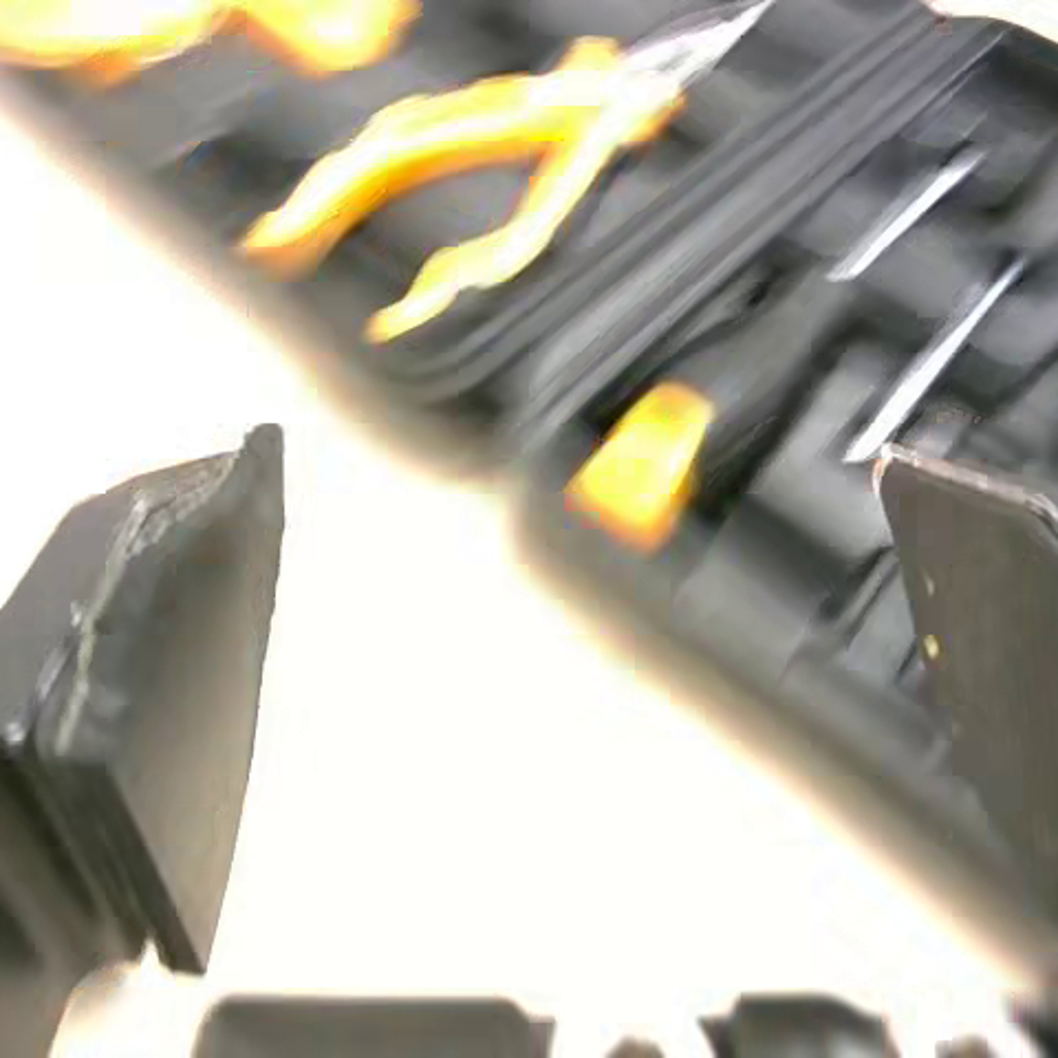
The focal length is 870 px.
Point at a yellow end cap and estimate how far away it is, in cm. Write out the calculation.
Position in the image: (633, 486)
Opposite edges: (611, 433), (693, 491)
Size in the image = sqrt((693 - 611)^2 + (491 - 433)^2) = 100 px
Physical size ≈ 1.8 cm
Depth = focal length * physical size / size in the image = 870 * 1.8 / 100 = 15.7 cm
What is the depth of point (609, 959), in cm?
12.3
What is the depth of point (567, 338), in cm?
16.5
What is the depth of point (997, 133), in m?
0.226
